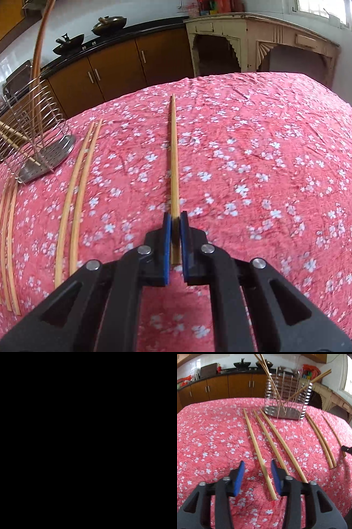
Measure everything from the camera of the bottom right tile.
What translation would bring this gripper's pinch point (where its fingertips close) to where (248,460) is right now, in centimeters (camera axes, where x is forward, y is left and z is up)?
(0.5, 1.7, 0.3)

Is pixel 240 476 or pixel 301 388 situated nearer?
pixel 240 476

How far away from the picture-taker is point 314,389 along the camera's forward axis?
0.715m

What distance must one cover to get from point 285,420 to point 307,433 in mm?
76

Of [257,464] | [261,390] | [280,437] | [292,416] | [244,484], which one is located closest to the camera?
[244,484]

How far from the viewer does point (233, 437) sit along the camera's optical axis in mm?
165

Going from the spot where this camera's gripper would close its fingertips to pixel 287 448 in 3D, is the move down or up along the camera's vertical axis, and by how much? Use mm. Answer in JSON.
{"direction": "up", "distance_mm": 22}

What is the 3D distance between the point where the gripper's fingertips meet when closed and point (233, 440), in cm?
7.0

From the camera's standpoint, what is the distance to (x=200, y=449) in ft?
0.433

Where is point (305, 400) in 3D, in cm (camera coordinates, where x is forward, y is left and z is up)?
(20.2, -12.3, 12.0)

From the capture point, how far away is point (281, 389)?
0.633 feet

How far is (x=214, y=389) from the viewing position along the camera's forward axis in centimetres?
95.8

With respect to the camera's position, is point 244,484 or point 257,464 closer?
point 244,484

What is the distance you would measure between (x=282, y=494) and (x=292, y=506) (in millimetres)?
22

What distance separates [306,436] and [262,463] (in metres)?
0.142

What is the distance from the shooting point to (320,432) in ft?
0.716

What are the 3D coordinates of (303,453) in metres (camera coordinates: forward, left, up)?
(0.160, -0.082, -0.026)

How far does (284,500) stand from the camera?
0.097 m

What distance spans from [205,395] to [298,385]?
1.483 m

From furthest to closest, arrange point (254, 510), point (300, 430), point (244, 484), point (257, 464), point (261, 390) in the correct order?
point (261, 390) > point (300, 430) > point (257, 464) > point (244, 484) > point (254, 510)

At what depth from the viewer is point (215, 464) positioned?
0.120m

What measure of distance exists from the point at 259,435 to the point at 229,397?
4.312 feet

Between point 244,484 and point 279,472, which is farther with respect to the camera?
point 244,484

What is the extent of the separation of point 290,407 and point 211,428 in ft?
0.738

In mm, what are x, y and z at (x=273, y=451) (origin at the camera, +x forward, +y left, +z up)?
(154, -18, -19)

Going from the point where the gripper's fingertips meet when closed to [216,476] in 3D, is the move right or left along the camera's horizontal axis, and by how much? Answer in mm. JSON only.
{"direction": "left", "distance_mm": 64}

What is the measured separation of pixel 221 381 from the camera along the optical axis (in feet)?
2.903
